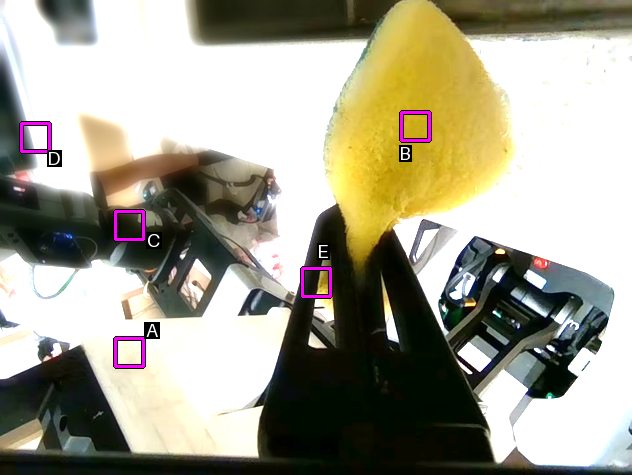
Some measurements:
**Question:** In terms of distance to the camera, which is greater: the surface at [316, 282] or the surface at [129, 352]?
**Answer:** the surface at [129, 352]

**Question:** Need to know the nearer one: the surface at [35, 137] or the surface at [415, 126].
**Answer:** the surface at [415, 126]

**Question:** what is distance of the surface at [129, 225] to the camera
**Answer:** 0.561 m

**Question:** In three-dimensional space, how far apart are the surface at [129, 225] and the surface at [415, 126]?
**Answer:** 0.531 m

